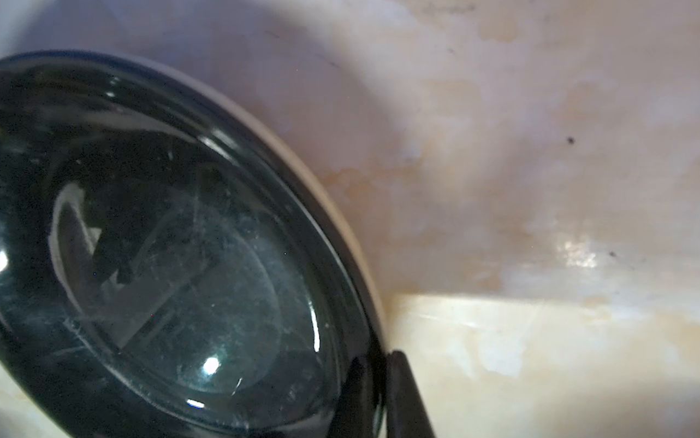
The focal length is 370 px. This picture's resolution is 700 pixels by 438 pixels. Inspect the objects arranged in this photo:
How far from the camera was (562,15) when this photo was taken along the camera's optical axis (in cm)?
7.0

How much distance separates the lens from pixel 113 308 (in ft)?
0.462

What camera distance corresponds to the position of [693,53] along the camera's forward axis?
6.6cm

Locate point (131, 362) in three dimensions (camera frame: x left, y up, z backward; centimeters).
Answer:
(7.9, -4.7, -15.0)

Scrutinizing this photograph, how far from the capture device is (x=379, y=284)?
117 mm

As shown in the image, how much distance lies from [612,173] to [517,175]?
21 mm

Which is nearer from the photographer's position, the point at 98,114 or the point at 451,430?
the point at 98,114

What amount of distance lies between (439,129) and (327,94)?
0.099 feet

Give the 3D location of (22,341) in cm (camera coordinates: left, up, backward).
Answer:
(11.8, -4.0, -15.2)

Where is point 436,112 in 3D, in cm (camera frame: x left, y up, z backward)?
(-2.2, 2.5, -8.8)

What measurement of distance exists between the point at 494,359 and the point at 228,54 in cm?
11.4

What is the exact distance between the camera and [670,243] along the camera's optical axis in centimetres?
8.5

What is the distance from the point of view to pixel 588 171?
8.3 cm

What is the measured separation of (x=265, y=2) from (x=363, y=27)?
0.026m

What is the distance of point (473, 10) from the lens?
75 millimetres

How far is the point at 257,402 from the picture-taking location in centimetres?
13.8

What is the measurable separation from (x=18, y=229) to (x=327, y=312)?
10.8cm

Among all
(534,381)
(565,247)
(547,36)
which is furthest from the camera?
(534,381)

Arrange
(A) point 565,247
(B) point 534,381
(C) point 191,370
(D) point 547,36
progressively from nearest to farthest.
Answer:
(D) point 547,36
(A) point 565,247
(B) point 534,381
(C) point 191,370

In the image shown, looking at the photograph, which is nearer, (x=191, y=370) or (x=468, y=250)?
(x=468, y=250)

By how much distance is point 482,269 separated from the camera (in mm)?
104

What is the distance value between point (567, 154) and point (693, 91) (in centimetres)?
2.7
